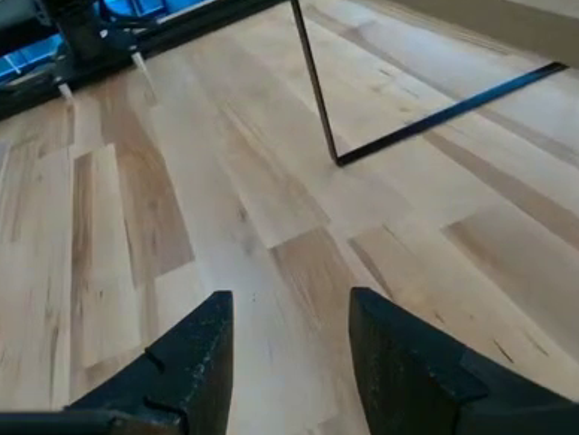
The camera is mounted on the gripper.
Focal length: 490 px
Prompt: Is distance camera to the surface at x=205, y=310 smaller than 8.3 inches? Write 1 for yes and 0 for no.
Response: 1

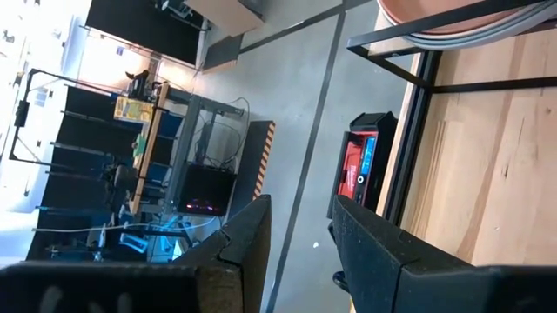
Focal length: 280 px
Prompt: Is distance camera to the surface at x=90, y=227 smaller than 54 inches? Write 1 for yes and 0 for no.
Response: 0

